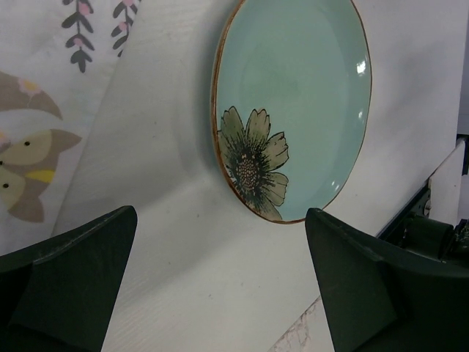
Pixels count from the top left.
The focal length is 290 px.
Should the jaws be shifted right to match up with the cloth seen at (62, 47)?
No
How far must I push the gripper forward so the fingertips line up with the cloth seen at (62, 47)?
55 mm
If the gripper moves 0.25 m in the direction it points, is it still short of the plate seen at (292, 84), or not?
No
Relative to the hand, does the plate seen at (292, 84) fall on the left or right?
Right
